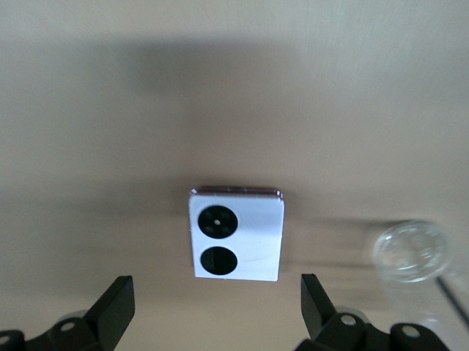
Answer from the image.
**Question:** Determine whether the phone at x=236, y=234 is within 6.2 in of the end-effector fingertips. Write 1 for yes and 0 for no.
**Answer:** 1

